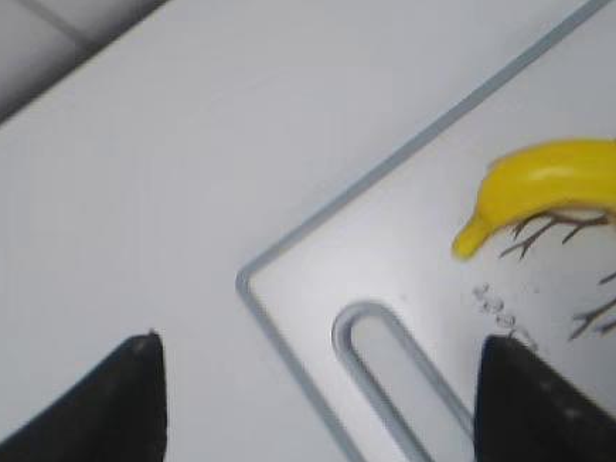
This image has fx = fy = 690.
1. What distance separates the spot at pixel (3, 332) from the camera? (in centimetres) Answer in JSON.
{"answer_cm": 45.0}
2. Is it the case that the spot at pixel (518, 457) is closer to the camera than the spot at pixel (323, 335)? Answer in JSON.
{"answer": true}
3. Is the spot at pixel (149, 119) less than 30 centimeters out from the lens? Answer in JSON.
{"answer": false}
